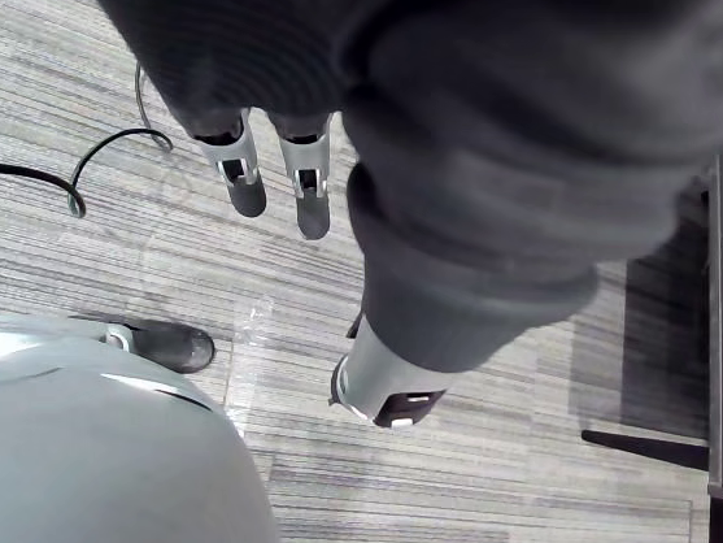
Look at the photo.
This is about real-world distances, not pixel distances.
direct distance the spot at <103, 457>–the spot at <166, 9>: 14.6 centimeters
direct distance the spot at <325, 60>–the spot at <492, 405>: 78.2 centimeters
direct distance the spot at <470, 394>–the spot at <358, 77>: 74.6 centimeters
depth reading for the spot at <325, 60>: 6.4 centimeters
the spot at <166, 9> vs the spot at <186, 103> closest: The spot at <166, 9>
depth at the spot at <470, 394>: 72.8 centimeters
